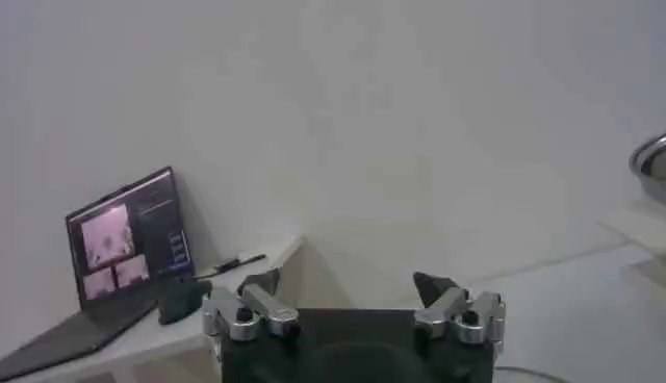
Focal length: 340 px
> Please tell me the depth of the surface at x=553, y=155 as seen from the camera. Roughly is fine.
Its depth is about 58 cm.
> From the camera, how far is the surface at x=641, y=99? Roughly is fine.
The camera is 54 cm from the surface at x=641, y=99.
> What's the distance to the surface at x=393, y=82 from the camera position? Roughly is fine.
Looks like 63 cm.
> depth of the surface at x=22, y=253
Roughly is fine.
I'd say 100 cm.
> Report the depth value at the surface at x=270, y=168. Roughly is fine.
The depth is 74 cm.
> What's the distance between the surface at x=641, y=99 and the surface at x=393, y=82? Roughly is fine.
Best guess: 39 cm.
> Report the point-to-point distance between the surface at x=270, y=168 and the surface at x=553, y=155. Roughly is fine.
53 cm or so.
